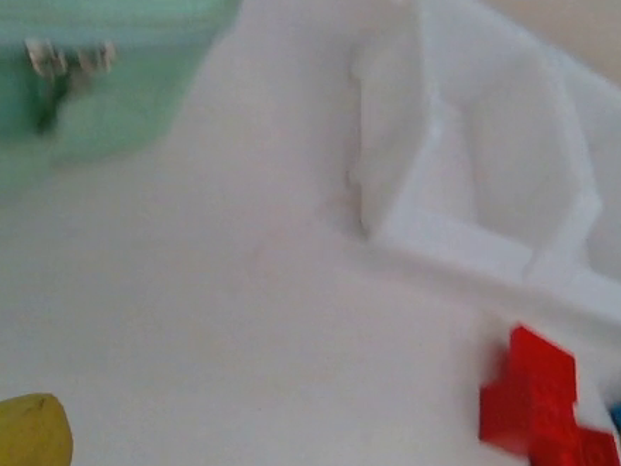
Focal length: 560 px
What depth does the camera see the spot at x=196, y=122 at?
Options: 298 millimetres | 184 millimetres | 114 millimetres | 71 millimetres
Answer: 298 millimetres
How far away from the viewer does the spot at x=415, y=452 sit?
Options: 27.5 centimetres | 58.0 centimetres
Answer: 27.5 centimetres
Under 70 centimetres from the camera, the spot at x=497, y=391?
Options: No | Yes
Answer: Yes
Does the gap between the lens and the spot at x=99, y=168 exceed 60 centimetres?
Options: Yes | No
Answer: No
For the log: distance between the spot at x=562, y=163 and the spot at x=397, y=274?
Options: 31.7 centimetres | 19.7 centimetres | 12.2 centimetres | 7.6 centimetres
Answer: 12.2 centimetres
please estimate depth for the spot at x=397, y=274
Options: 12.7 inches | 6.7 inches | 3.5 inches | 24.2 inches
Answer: 12.7 inches
